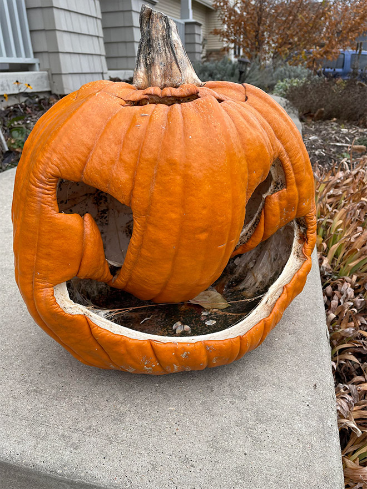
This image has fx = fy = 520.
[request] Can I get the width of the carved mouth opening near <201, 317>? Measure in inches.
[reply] 11.2 in
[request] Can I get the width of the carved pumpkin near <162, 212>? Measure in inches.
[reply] 12.1 in
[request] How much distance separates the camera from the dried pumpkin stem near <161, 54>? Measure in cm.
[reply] 53.4 cm
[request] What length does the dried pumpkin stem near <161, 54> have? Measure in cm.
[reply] 8.9 cm
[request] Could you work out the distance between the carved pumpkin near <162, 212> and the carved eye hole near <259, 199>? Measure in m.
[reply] 0.197 m
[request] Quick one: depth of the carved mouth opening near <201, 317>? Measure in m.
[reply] 0.612 m
